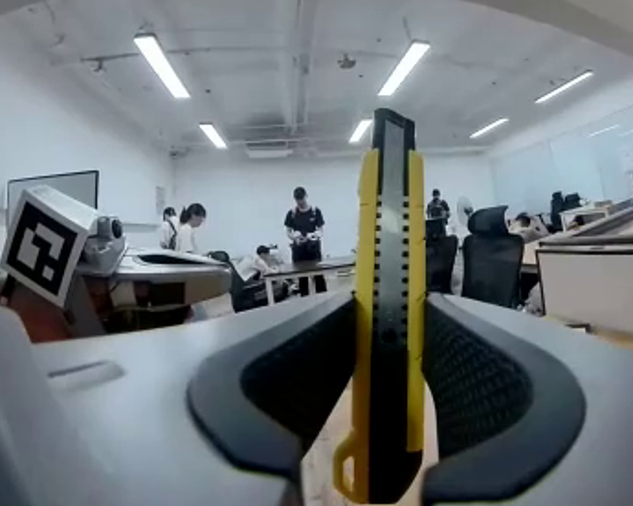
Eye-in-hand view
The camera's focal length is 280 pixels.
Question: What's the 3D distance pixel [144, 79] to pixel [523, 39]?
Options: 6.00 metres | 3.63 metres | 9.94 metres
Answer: 6.00 metres

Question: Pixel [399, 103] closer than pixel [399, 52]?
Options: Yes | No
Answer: No

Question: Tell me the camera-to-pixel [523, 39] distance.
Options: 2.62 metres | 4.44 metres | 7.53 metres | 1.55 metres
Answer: 2.62 metres

